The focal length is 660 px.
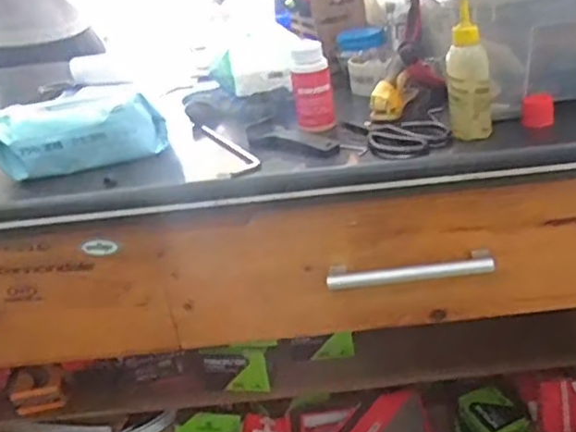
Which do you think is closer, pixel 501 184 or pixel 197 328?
pixel 501 184

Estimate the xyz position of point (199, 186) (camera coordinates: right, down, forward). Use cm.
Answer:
(-9.0, -3.1, 71.0)

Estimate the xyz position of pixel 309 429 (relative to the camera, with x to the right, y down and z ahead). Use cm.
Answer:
(4.1, 38.8, 120.1)

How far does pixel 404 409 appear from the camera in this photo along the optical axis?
1229mm

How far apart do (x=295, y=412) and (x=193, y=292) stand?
0.530 meters

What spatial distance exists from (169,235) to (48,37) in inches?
52.99

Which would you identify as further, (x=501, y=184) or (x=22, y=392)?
(x=22, y=392)

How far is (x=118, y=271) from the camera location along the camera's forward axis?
0.781 m

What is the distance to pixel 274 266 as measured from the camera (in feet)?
2.469

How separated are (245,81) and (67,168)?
0.252 m

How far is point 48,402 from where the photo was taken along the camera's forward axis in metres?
1.211

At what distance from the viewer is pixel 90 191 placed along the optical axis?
73.5 centimetres

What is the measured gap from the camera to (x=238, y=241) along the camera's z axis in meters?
0.738

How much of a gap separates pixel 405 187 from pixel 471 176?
70 millimetres

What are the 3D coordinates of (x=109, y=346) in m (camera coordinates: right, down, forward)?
(-0.208, 0.156, 0.825)

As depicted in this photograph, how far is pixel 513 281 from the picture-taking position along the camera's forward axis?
0.741 m

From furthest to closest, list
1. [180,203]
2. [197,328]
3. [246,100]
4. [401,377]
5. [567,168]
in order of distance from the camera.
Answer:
[401,377] > [246,100] > [197,328] > [180,203] > [567,168]

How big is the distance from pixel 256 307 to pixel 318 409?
0.484m

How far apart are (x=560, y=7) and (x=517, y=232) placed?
0.245 m

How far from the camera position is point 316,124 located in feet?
2.574

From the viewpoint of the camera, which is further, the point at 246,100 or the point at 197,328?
the point at 246,100

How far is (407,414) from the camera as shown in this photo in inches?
48.16

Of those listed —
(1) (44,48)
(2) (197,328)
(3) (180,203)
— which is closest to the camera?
(3) (180,203)
